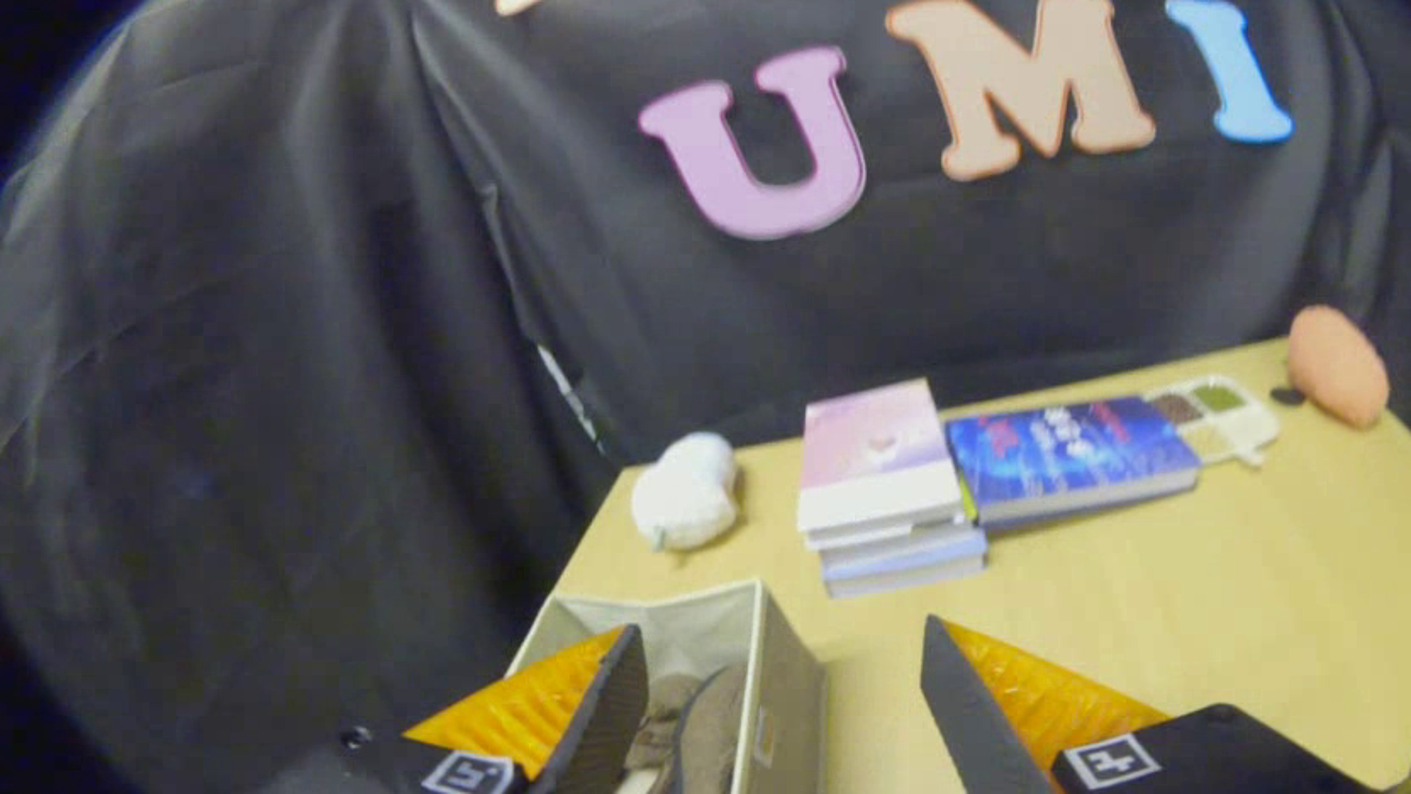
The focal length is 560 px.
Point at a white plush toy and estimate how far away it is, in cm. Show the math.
Pixel: (685, 494)
Endpoints: (633, 492), (736, 492)
Size in pixels = 736 - 633 = 103 px
Actual size: about 13.4 cm
Distance from the camera = focal length * actual size / size in pixels = 560 * 13.4 / 103 = 72.9 cm
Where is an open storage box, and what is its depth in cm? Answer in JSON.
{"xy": [774, 743], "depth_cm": 29.6}
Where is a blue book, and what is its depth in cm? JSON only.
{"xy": [1072, 458], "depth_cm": 54.8}
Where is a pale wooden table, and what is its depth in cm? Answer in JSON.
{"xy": [1215, 591], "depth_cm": 38.5}
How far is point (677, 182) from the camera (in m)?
0.80
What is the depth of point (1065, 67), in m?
0.58
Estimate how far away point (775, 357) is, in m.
0.94
